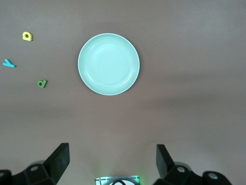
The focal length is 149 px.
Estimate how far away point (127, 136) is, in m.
0.593
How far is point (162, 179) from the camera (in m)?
0.087
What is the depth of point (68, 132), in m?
0.582
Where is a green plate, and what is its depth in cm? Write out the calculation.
Pixel: (109, 64)
Edges: (77, 64), (140, 64)
Size in the image = 140 - 77 = 63 px
True size: about 20.0 cm
Depth = focal length * true size / size in the image = 149 * 20.0 / 63 = 47.3 cm
